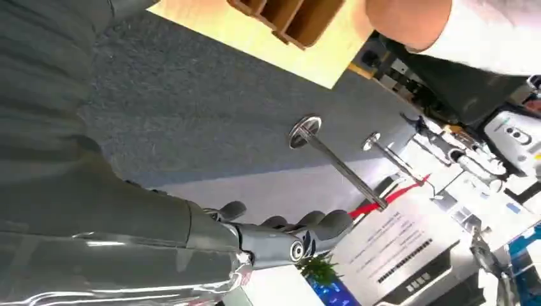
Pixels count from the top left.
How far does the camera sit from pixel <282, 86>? ~5.6 feet
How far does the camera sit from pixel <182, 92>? ~4.2 feet
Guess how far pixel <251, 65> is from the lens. ~4.7 feet
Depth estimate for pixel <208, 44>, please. ~3.9 feet
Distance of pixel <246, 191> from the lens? ~7.8 feet
